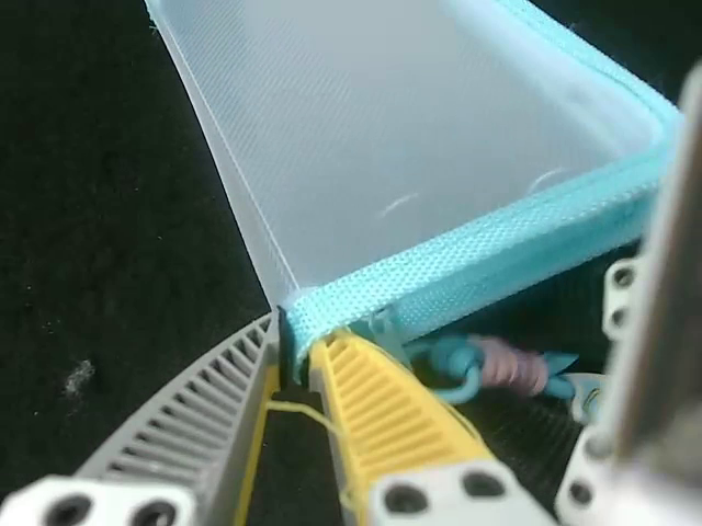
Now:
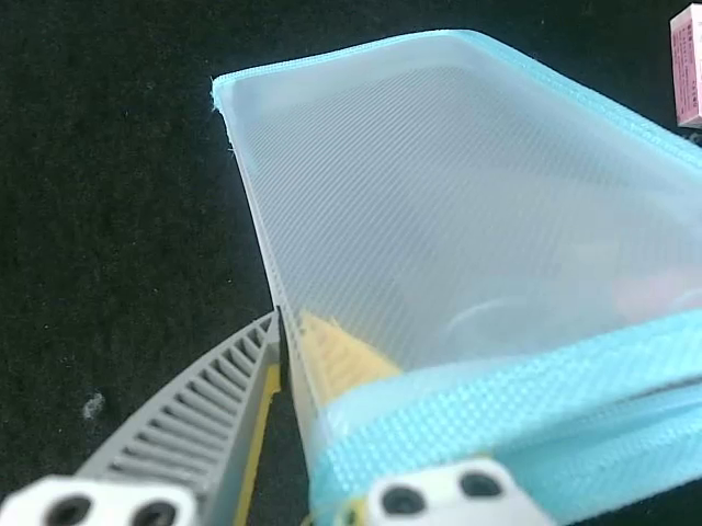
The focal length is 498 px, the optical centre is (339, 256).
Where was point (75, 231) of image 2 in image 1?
[70, 183]
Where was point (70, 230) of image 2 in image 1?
[65, 183]
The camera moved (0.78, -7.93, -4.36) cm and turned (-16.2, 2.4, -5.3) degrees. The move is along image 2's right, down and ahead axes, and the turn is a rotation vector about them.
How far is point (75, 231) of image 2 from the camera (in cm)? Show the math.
In image 1: (70, 183)
Lens distortion: small
Without the rotation = (70, 183) rotated by (16.2, -2.4, 5.3) degrees = (30, -5)
Shift in y = -5 - 231 = -236 px
Pixels from centre = -5 - 256 = -261 px
Depth = (focal length * move down - pixels from centre * move ahead) / shift = (498 * (-7.93) - (-261) * (-4.36)) / (-236) = (-3949.14 - 1137.96) / (-236) = -5087.1 / (-236) = 21.6 cm
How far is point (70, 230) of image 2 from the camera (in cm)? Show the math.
In image 1: (65, 183)
Lens distortion: small
Without the rotation = (65, 183) rotated by (16.2, -2.4, 5.3) degrees = (25, -6)
Shift in y = -6 - 230 = -236 px
Pixels from centre = -6 - 256 = -262 px
Depth = (focal length * move down - pixels from centre * move ahead) / shift = (498 * (-7.93) - (-262) * (-4.36)) / (-236) = (-3949.14 - 1142.32) / (-236) = -5091.46 / (-236) = 21.6 cm
